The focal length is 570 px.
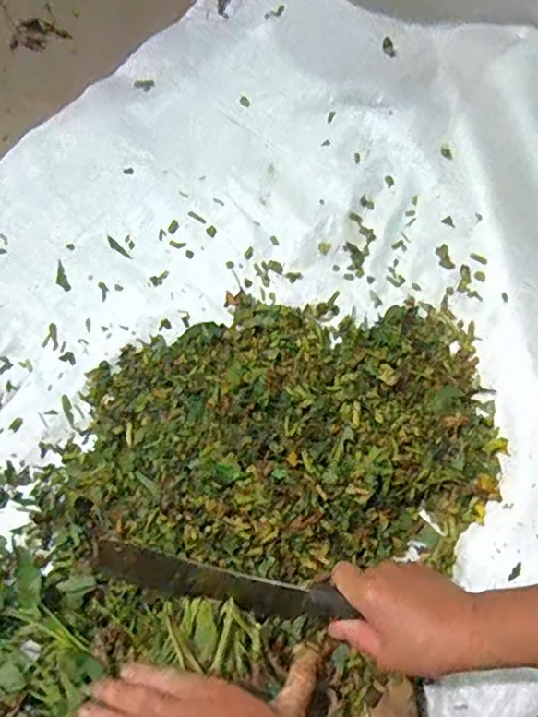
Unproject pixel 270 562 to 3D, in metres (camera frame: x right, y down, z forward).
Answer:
(0.002, 0.174, 0.488)

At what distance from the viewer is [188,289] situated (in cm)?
63.2

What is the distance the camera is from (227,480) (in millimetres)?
510

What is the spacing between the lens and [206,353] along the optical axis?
0.598 m

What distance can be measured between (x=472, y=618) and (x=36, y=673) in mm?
351

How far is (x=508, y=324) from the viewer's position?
61.0cm

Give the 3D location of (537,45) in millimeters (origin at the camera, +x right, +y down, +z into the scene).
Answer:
(307, -358, 655)

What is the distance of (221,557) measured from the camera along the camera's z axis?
1.571 feet

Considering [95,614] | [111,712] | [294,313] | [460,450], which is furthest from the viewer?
[294,313]

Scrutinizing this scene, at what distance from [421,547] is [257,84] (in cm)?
56.1

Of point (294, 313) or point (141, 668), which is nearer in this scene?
point (141, 668)

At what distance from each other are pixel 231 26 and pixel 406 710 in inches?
29.95

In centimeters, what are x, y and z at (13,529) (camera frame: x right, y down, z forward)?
(-25.2, 16.8, 56.1)

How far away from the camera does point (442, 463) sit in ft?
1.780

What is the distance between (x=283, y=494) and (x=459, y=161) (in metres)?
0.436

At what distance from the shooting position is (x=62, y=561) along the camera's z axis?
1.797 feet

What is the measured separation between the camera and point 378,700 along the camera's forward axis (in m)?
0.459

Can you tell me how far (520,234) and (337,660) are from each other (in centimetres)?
45.3

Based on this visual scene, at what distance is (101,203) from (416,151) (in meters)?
0.370

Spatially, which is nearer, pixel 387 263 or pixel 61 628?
pixel 61 628

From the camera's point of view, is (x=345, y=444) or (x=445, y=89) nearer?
(x=345, y=444)

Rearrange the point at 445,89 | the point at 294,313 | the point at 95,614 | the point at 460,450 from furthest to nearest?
the point at 445,89, the point at 294,313, the point at 460,450, the point at 95,614

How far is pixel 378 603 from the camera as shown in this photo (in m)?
0.406
